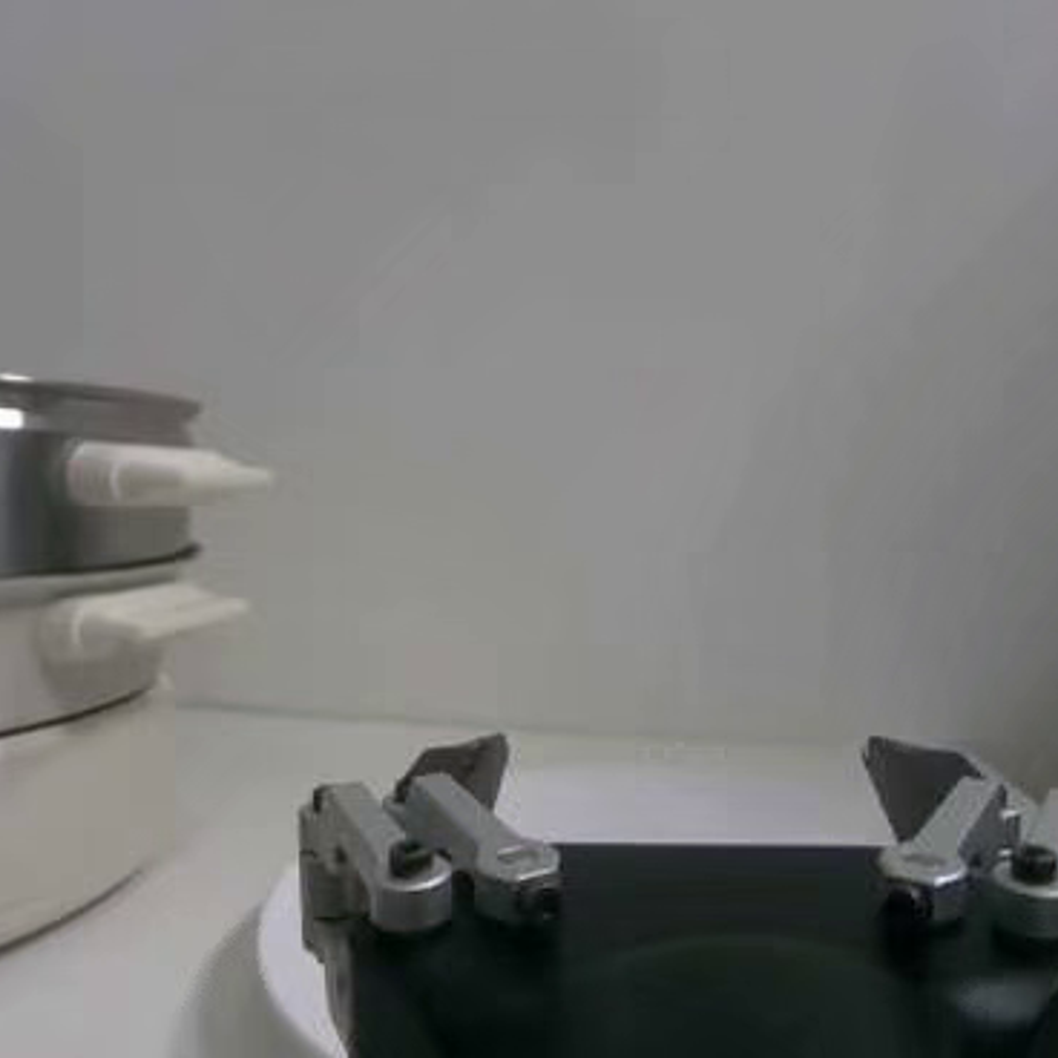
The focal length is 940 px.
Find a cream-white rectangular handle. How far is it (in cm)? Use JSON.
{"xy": [122, 475], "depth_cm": 35.7}
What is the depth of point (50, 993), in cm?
34.4
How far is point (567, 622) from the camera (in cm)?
72.7
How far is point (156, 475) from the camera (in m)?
0.360
